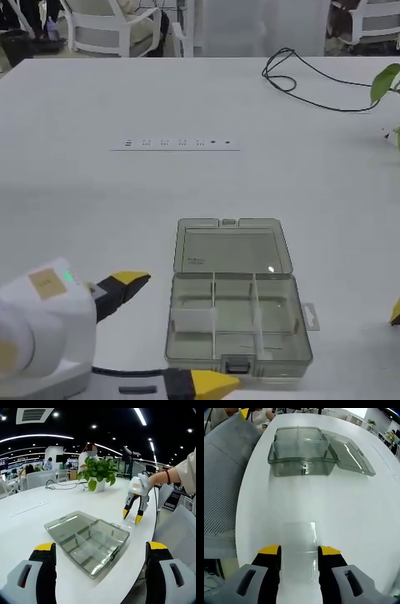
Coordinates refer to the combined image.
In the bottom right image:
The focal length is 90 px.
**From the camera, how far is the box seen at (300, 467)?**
5.2 in

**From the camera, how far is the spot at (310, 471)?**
5.9 in

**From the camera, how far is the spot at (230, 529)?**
4.6 in

